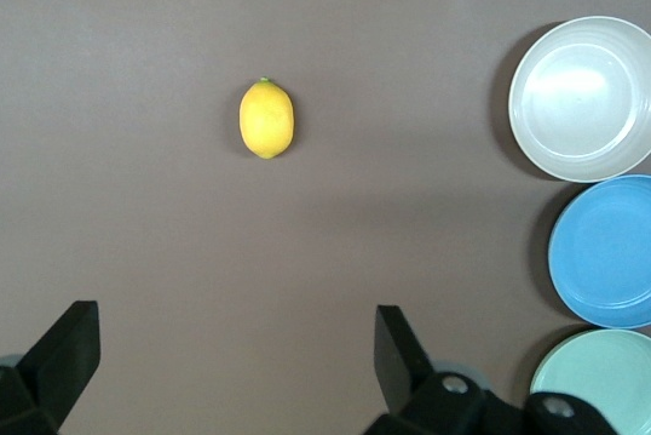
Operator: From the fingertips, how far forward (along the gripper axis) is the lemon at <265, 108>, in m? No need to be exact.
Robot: That'd be 0.36 meters.
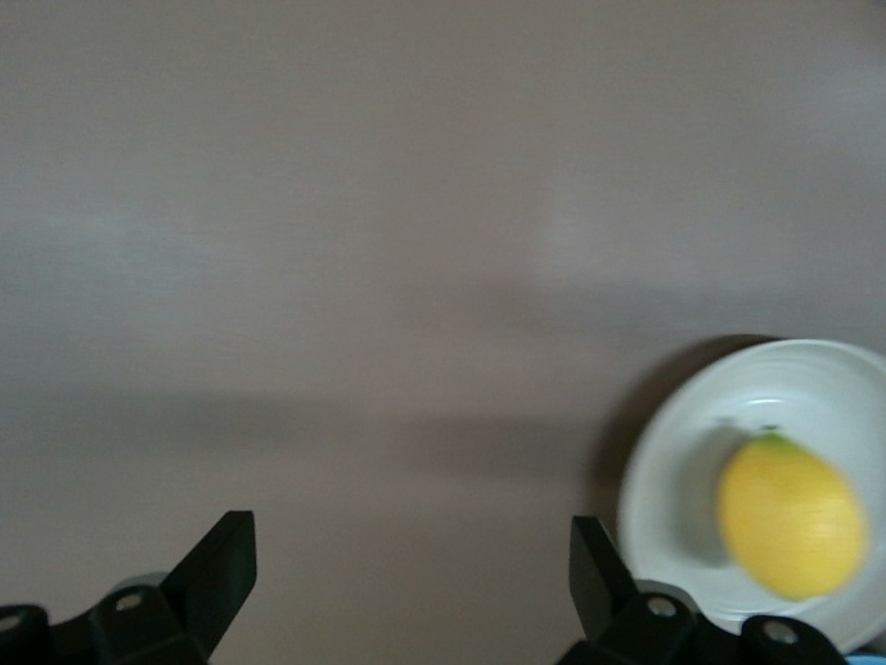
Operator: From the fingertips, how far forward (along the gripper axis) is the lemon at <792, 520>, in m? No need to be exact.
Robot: That'd be 0.10 meters.
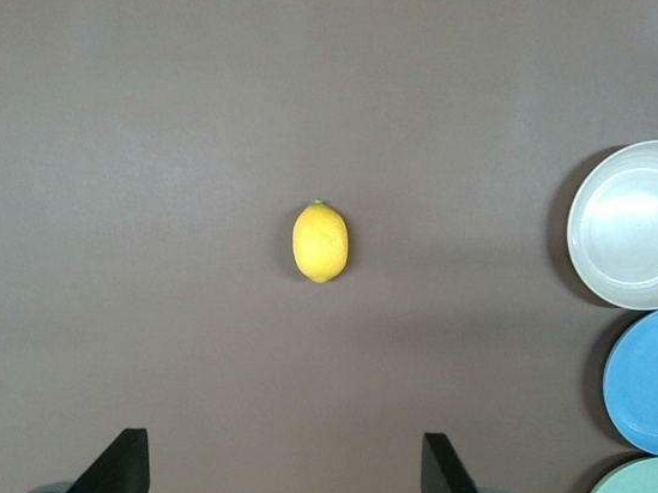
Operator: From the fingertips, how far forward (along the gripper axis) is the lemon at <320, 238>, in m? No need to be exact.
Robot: That'd be 0.35 meters.
